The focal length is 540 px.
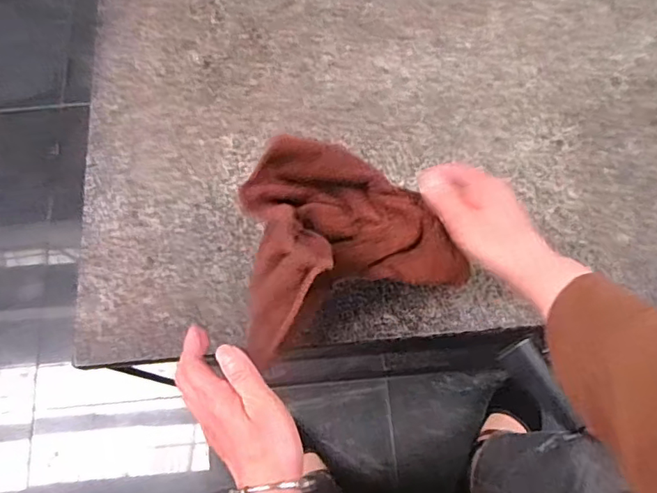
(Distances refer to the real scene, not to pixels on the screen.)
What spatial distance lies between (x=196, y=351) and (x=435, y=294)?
0.768 feet

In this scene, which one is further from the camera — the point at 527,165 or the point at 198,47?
the point at 198,47

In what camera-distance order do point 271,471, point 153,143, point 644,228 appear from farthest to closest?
point 153,143 → point 644,228 → point 271,471

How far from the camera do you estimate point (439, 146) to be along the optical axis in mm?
577

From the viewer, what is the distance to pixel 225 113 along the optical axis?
1.981ft

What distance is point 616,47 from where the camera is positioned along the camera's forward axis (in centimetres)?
60.8

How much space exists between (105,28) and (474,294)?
1.713 ft

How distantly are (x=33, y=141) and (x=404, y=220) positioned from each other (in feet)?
3.230

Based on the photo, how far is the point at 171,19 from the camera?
647mm

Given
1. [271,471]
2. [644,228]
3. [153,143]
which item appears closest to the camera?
[271,471]

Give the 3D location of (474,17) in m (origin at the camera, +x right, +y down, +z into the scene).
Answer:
(0.169, -0.264, 0.624)

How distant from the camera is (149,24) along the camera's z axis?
0.646 m

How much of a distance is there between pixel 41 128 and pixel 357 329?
3.054 feet

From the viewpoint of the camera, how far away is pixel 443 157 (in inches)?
22.54

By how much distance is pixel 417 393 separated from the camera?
35.53 inches

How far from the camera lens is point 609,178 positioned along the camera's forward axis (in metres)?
0.556

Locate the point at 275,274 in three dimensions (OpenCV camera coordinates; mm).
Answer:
(-43, 23, 438)

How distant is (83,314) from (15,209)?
708 mm

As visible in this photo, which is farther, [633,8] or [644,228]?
[633,8]

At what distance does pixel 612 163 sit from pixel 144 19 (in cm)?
55.2

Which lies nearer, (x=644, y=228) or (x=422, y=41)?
(x=644, y=228)

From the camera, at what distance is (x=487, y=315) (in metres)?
0.521

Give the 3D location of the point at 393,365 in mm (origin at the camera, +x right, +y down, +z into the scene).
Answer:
(110, 199, 912)
